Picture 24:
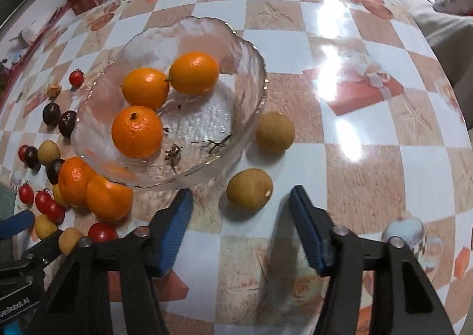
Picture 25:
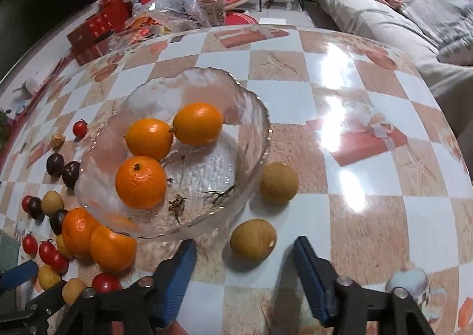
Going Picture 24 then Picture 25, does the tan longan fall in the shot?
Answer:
Yes.
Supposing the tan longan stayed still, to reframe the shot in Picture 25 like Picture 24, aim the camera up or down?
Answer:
Down.
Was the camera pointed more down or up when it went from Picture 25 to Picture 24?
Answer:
Down.
